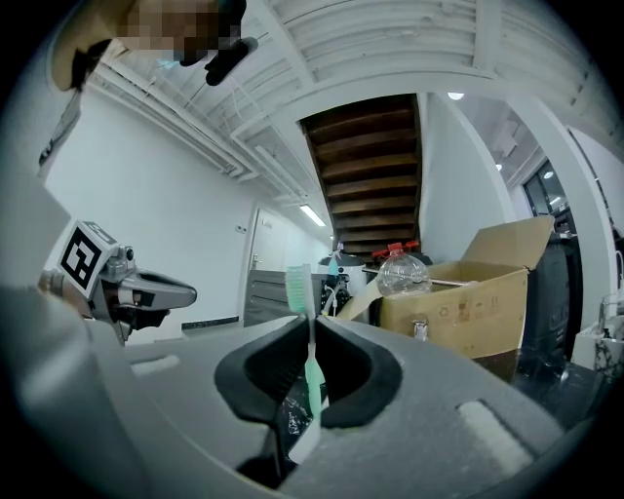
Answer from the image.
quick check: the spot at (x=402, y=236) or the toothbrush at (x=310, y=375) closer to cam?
The toothbrush at (x=310, y=375)

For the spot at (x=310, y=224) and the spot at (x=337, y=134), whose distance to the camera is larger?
The spot at (x=310, y=224)

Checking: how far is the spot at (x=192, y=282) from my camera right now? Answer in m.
1.49 meters

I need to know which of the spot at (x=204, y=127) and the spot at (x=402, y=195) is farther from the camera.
The spot at (x=402, y=195)

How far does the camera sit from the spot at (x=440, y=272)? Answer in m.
0.71 meters

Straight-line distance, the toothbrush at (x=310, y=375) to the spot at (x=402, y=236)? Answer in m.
2.25 meters

